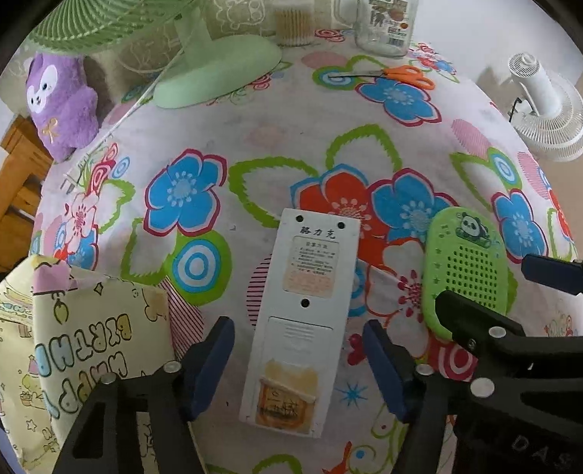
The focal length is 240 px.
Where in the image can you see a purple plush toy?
(61, 104)

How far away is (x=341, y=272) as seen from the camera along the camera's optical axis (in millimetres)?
116

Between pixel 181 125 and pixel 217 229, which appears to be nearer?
pixel 217 229

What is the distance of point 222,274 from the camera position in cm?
14.1

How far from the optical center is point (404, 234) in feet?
0.46

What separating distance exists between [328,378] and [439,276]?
8.7 cm

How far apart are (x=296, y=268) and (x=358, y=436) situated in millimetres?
108

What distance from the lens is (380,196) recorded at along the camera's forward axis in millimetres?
151

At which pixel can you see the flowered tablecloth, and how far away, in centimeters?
(188, 192), 16.8 centimeters

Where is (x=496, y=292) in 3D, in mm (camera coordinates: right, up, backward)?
(139, -33, -110)

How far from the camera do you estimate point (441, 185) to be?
15.1 centimetres

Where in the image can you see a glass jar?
(386,23)

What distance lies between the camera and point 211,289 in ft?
0.45

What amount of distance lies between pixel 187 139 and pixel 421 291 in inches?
8.89

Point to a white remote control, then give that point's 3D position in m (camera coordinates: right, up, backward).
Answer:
(307, 283), at (0.008, -0.023, -0.115)

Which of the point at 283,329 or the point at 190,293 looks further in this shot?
the point at 190,293

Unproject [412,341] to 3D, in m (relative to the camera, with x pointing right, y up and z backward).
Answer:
(0.072, -0.060, -0.115)

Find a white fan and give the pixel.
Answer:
(547, 114)

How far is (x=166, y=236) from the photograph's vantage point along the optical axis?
0.15 m

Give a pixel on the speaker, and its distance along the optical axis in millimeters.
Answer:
[463,256], 122 millimeters

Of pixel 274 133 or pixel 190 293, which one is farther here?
pixel 274 133

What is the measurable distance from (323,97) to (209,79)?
0.13 meters

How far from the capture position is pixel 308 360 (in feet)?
0.33
